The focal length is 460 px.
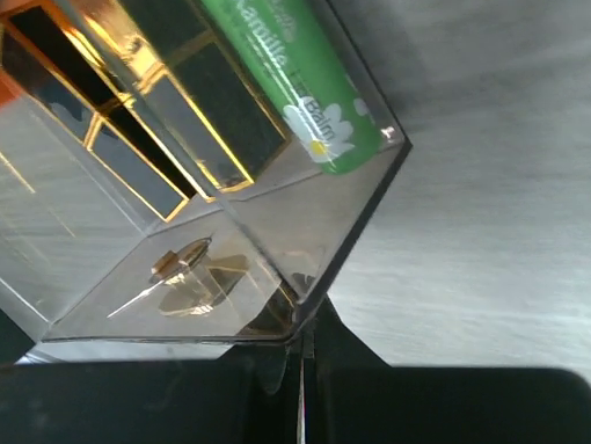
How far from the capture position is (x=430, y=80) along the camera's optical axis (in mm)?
113

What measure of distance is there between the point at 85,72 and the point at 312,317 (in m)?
0.109

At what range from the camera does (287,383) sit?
6.7 centimetres

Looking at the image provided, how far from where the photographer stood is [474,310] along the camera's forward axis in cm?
15.7

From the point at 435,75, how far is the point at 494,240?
0.176ft

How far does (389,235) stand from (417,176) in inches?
1.13

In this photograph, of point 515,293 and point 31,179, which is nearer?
point 515,293

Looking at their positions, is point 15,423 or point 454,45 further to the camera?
point 454,45

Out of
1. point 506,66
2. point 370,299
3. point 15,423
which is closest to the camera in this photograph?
point 15,423

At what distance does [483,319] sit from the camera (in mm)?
158

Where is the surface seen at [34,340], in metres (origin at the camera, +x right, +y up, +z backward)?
(-0.355, -0.161, -0.623)

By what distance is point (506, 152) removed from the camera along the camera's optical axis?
0.115 m

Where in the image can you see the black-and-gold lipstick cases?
[163,111]

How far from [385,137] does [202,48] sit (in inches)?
2.00

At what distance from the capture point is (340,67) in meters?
0.112

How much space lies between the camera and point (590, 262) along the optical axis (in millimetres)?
122

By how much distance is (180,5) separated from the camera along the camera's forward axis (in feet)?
0.344

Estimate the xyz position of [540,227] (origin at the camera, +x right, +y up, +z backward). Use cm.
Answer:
(6.8, -0.2, -12.3)
